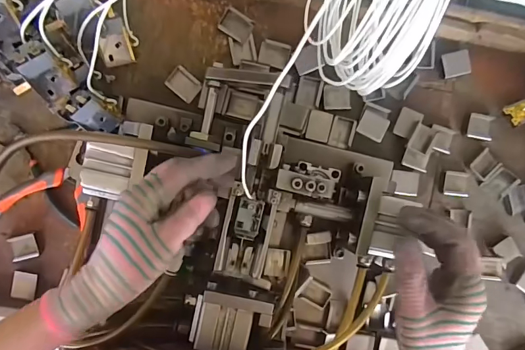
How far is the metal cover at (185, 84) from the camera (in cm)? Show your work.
Endpoints: (170, 73), (197, 95)
True size ~ 3.8 cm
Size in pixels = sqrt((197 - 170)**2 + (95 - 73)**2) = 35 px
Focal length ~ 400 px
Distance = focal length * true size / size in pixels = 400 * 3.8 / 35 = 43.4 cm
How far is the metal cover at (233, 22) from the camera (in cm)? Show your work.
Endpoints: (222, 15), (251, 33)
True size ~ 3.7 cm
Size in pixels = sqrt((251 - 222)**2 + (33 - 15)**2) = 34 px
Distance = focal length * true size / size in pixels = 400 * 3.7 / 34 = 43.5 cm
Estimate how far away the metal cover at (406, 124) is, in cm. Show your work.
Endpoints: (414, 110), (401, 137)
True size ~ 3.3 cm
Size in pixels = sqrt((414 - 401)**2 + (137 - 110)**2) = 30 px
Distance = focal length * true size / size in pixels = 400 * 3.3 / 30 = 44.0 cm
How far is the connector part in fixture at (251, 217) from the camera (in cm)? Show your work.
Endpoints: (253, 200), (244, 238)
True size ~ 3.7 cm
Size in pixels = sqrt((253 - 244)**2 + (238 - 200)**2) = 39 px
Distance = focal length * true size / size in pixels = 400 * 3.7 / 39 = 37.9 cm
